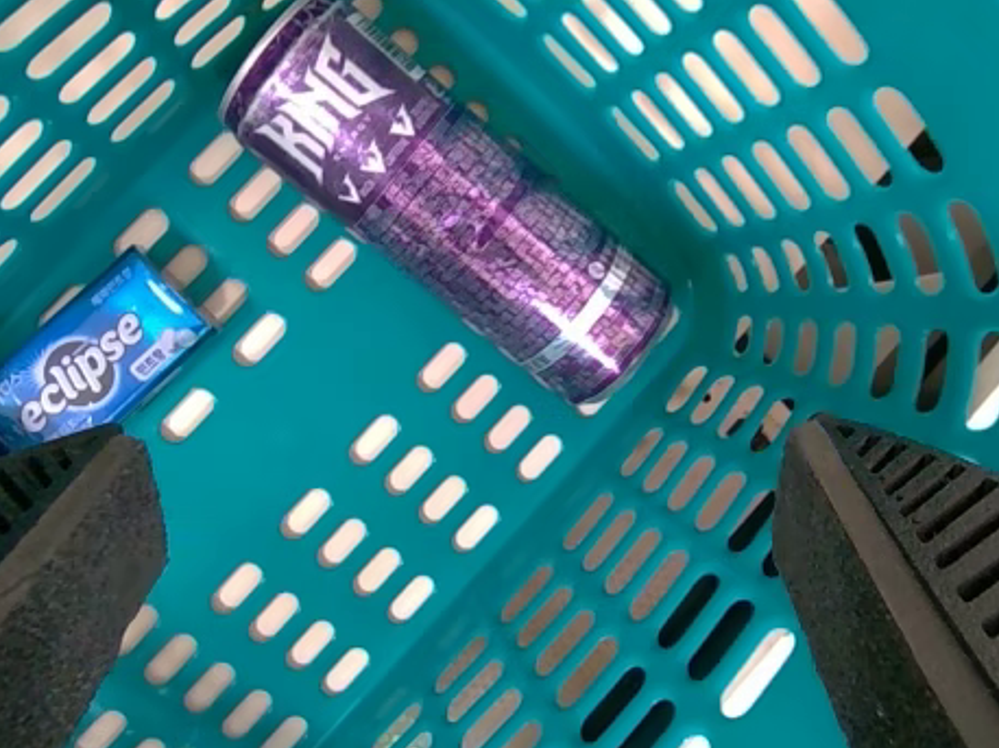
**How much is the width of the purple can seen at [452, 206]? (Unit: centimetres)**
It's about 5.2 centimetres across.

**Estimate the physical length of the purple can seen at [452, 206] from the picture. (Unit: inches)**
6.0 inches, roughly.

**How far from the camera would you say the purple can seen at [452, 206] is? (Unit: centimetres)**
Its depth is about 26.4 centimetres.

